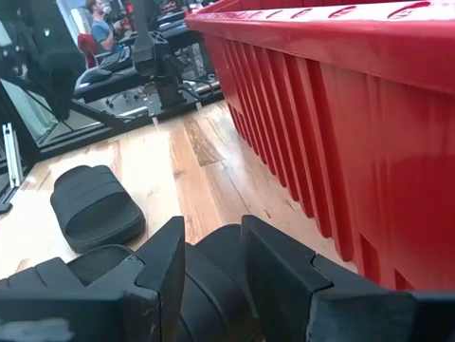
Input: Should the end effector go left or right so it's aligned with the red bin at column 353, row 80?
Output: Right, judging by the image.
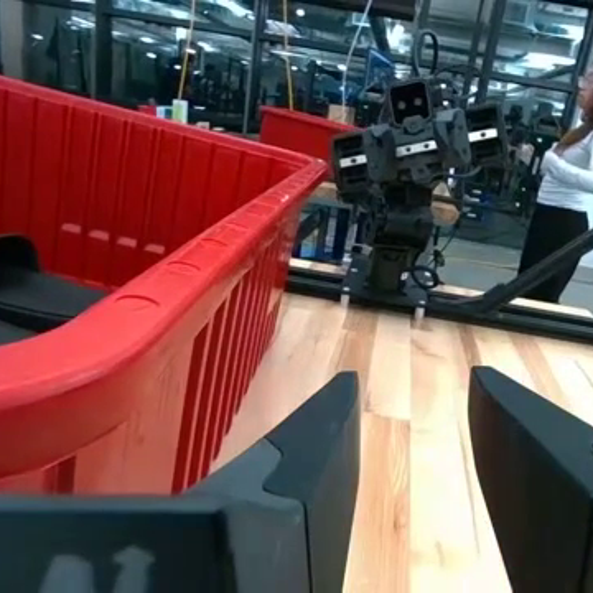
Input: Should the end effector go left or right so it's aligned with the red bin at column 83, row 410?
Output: Left, judging by the image.
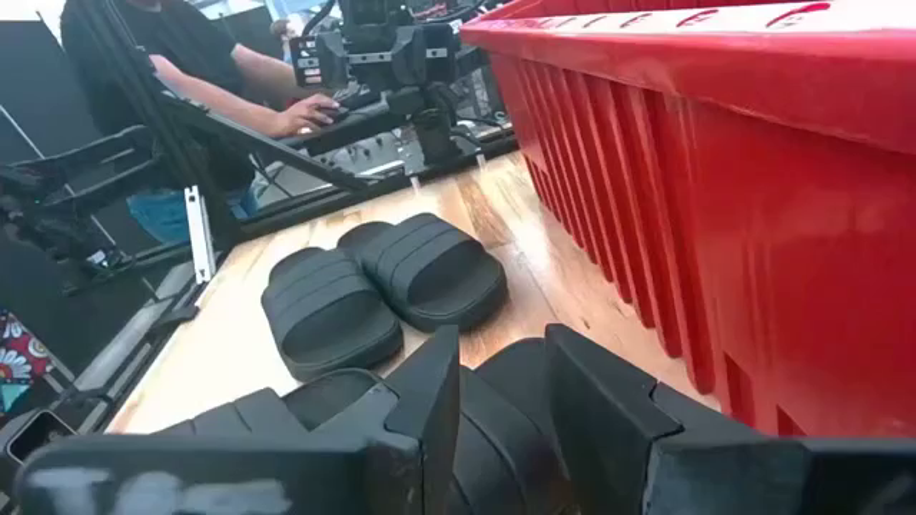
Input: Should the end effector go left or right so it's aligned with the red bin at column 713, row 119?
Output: Right, judging by the image.
